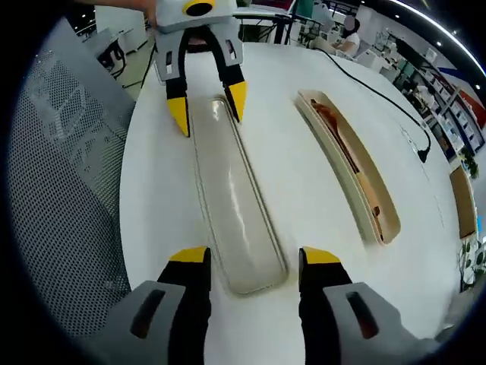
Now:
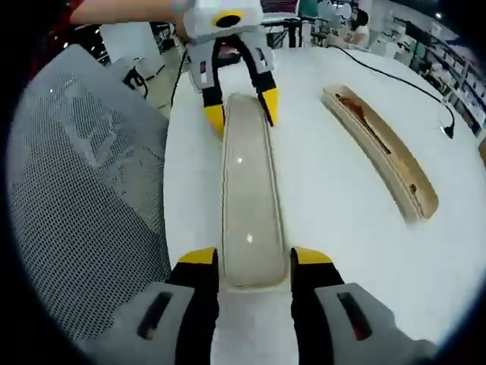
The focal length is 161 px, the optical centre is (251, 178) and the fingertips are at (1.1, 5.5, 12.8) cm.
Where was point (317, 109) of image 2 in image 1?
[288, 112]
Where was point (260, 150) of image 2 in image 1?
[230, 146]
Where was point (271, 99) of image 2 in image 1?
[238, 93]
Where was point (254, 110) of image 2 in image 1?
[221, 104]
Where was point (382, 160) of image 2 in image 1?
[348, 177]
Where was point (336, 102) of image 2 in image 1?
[310, 107]
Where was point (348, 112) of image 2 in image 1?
[320, 121]
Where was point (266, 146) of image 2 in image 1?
[237, 142]
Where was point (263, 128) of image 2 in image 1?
[230, 124]
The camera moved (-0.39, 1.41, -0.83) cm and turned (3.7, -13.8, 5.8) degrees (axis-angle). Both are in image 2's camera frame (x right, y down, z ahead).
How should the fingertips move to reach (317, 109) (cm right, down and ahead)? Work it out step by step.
In image 1: (288, 112)
Lens distortion: too large to triangulate
Depth ~ 20.9 cm
Right of the camera ~ 9.8 cm
Down from the camera ~ -10.1 cm
From the fingertips = (right, down, depth) - fingertips = (9.8, -10.1, 20.9) - (1.1, 5.5, 12.8) = (8.7, -15.6, 8.1) cm
If I closed now, would that point be between the fingertips? no
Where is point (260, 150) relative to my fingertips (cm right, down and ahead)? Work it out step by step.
In image 1: (230, 146)
Lens distortion: small
With the camera's turn undone = (230, 146) rotated by (-3.7, 13.8, -5.8) degrees = (266, 157)
Parallax in y = 157 - 150 = 7 px, too small to triangulate
Depth ~ 15.8 cm
Right of the camera = (x - centre x) * depth / focal length = (260 - 251) * 15.8 / 161 = 0.9 cm
Down from the camera = (y - centre y) * depth / focal length = (150 - 178) * 15.8 / 161 = -2.7 cm
From the fingertips = (right, down, depth) - fingertips = (0.9, -2.7, 15.8) - (1.1, 5.5, 12.8) = (-0.2, -8.2, 3.0) cm
If I closed now, would that point be between the fingertips? no
